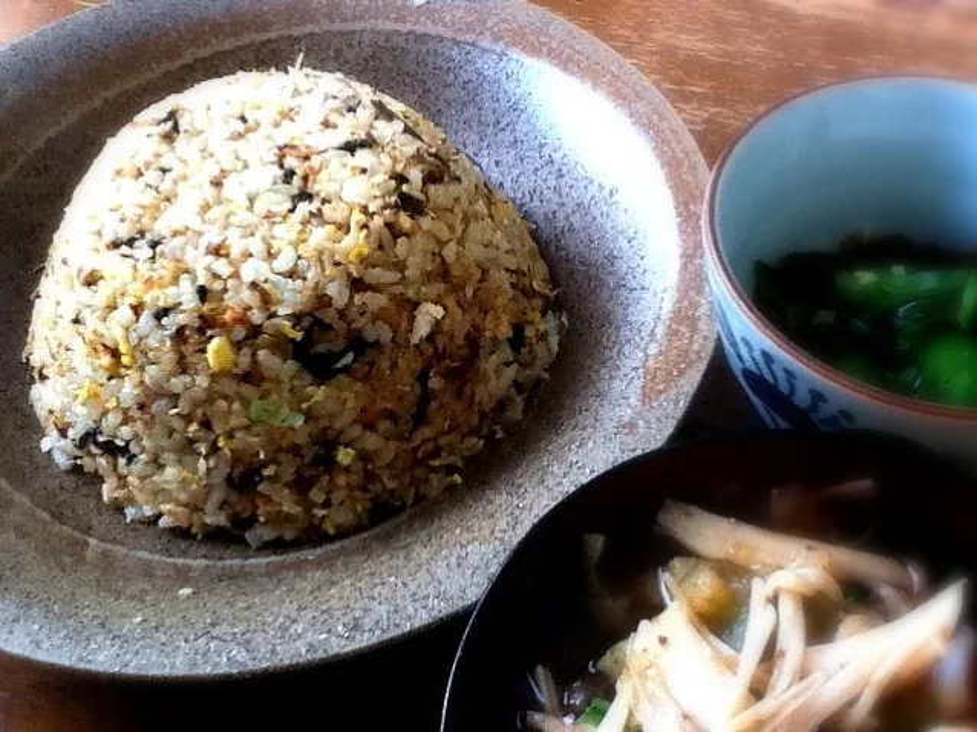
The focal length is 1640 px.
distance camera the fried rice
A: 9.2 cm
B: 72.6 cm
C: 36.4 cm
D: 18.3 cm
C
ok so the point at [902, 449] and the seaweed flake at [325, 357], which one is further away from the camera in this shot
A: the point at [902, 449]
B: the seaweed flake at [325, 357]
B
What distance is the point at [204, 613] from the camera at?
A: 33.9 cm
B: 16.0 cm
A
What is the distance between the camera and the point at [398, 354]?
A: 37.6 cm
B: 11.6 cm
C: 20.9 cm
A
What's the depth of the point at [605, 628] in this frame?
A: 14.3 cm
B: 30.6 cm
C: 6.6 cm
B
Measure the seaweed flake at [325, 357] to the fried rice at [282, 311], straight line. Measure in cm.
1.5 cm.
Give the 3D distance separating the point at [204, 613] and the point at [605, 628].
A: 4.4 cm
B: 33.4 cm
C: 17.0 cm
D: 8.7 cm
D
